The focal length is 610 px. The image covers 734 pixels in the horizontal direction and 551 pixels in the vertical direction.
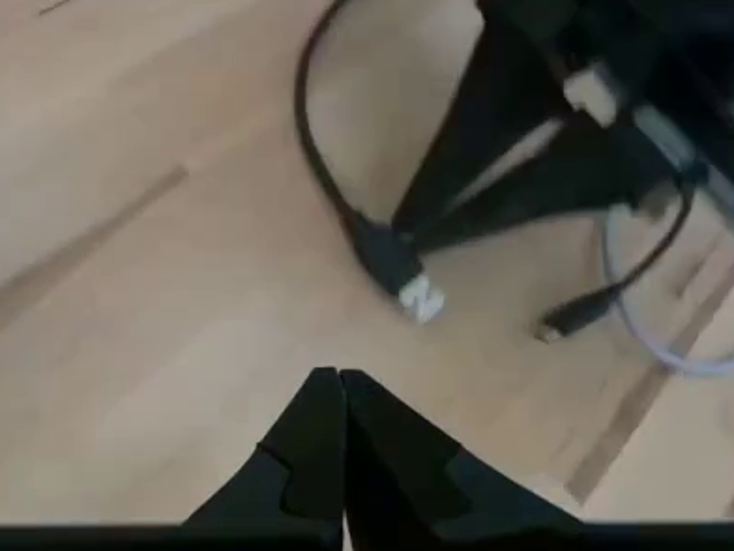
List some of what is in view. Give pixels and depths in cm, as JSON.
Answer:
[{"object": "plug", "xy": [405, 282], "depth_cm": 21.7}]

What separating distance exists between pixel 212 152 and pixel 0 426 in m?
0.109

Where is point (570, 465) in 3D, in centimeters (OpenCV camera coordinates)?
(7.2, 6.9, 22.8)

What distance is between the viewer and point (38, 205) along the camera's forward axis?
176 mm

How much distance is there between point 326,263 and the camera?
0.211m

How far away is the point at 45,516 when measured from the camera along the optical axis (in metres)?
0.152

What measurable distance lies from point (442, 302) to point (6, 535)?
0.199 metres

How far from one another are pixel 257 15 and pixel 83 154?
0.089 meters

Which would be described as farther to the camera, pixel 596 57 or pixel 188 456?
pixel 596 57

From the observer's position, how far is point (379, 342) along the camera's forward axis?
0.210 meters

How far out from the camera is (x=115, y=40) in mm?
203

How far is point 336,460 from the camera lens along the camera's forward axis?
69 mm

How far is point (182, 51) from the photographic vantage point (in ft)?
0.698

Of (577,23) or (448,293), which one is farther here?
(448,293)

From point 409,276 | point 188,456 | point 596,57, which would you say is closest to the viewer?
point 188,456

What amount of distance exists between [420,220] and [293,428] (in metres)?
0.147

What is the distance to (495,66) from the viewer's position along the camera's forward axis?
0.672ft

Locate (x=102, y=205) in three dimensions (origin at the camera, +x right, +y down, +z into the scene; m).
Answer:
(-0.084, -0.022, 0.184)
